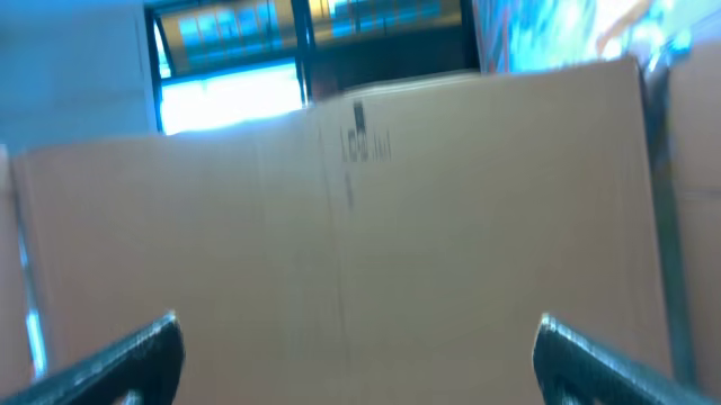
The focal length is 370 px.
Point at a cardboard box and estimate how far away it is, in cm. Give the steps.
Location: (361, 203)
Edges: (40, 293), (653, 221)
Apparent span = √((653 − 40)² + (293 − 221)²) = 617 px
True span ≈ 145.0 cm
Depth = focal length × true span ÷ apparent span = 370 × 145.0 ÷ 617 = 87.0 cm
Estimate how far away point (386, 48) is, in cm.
272.1
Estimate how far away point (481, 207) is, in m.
0.778
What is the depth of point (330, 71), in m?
2.792
